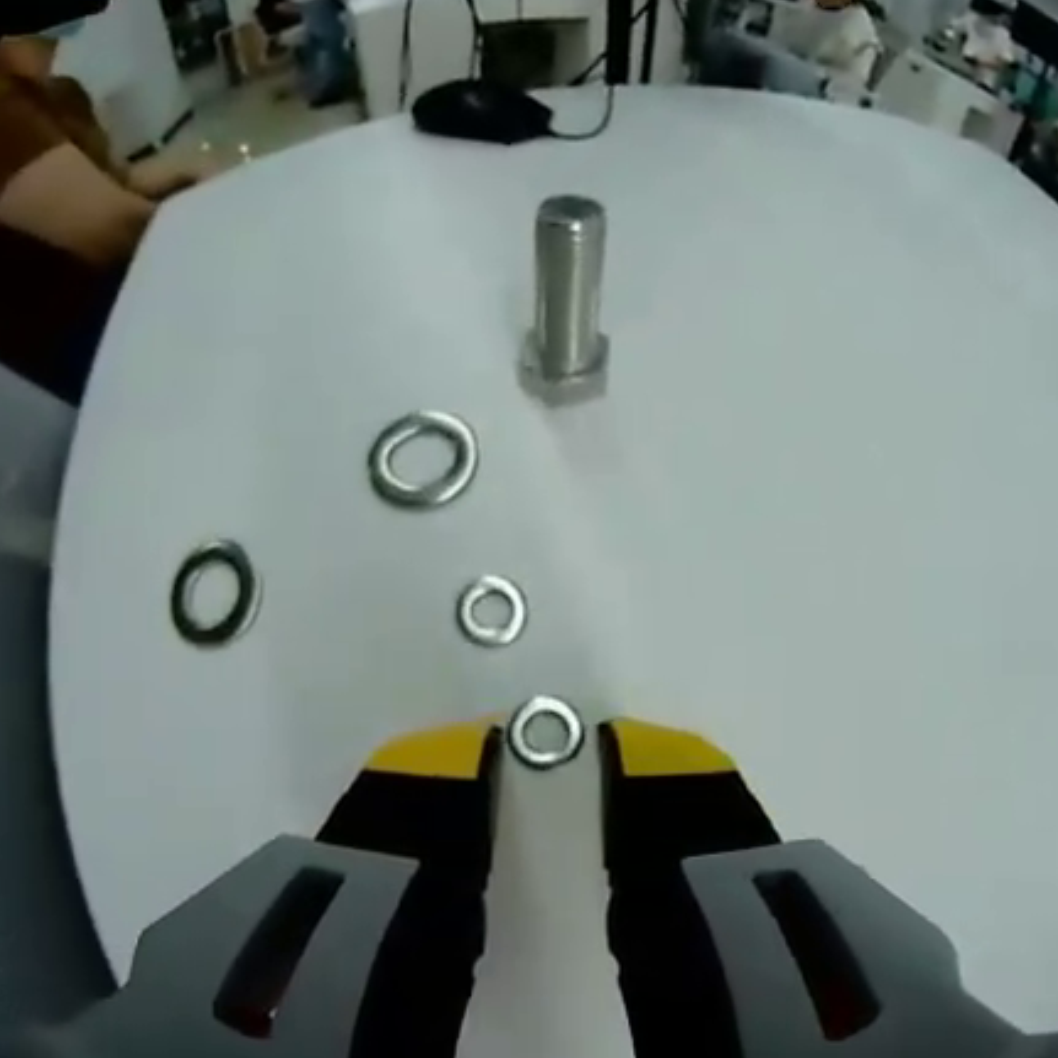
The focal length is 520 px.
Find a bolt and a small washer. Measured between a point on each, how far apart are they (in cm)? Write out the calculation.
Bolt: pixel (565, 293), depth ≈ 14.0 cm
Small washer: pixel (492, 610), depth ≈ 13.9 cm
Difference in the image plane ≈ 9.1 cm
Depth difference = 14.0 − 13.9 = 0.1 cm
Straight-line distance = √(difference in the image plane² + depth difference²) = √(9.1² + 0.1²) = 9.1 cm
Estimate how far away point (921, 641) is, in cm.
12.5
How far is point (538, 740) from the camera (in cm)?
12.1
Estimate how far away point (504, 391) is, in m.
0.177
